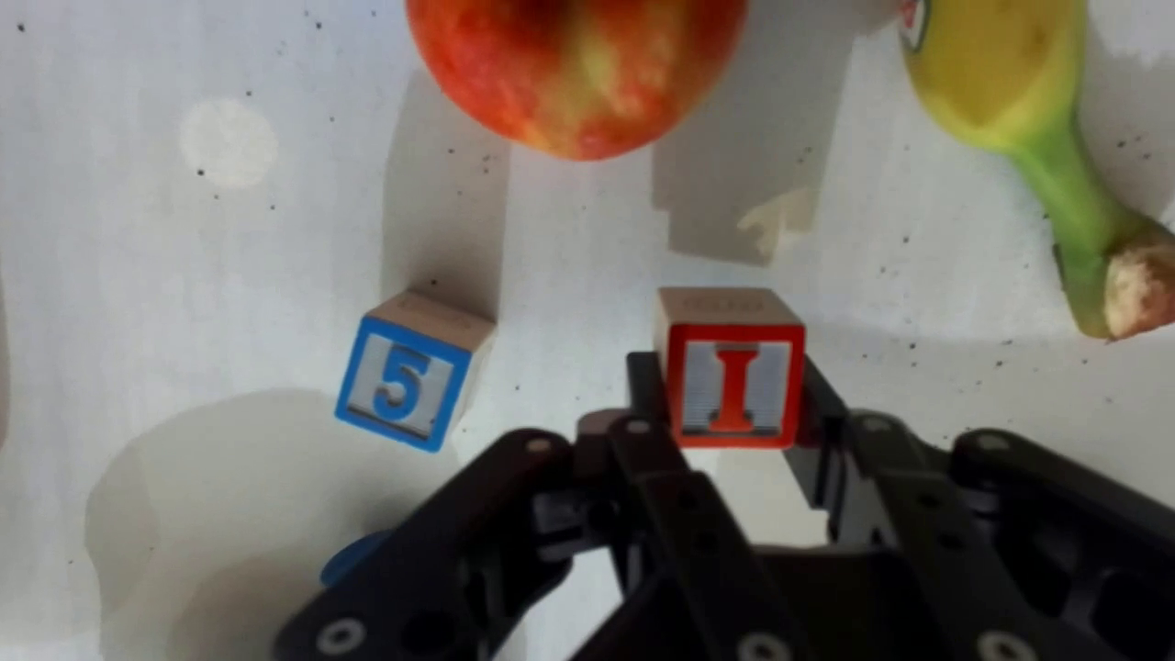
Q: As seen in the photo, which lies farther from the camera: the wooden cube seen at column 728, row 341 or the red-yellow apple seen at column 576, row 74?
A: the wooden cube
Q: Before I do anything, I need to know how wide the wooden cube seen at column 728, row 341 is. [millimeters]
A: 31 mm
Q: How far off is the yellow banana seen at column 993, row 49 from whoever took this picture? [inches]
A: 5.6 in
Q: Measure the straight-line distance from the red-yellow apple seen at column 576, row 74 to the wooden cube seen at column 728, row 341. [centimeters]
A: 6.3 cm
